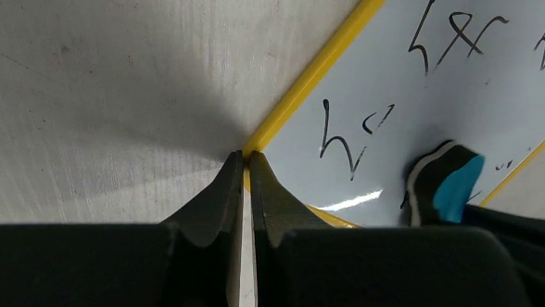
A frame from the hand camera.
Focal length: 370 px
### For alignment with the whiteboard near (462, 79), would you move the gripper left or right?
right

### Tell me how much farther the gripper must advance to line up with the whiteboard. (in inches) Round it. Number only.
2

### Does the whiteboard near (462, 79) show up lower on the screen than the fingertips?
no

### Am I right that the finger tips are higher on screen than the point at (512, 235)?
yes

